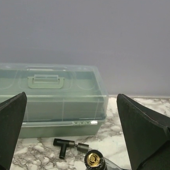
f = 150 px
The lateral shift required before the jaws line up with the plastic box at x=42, y=99 is 4.0 inches to the left.
The plastic box at x=42, y=99 sits 17.9 inches from the camera.
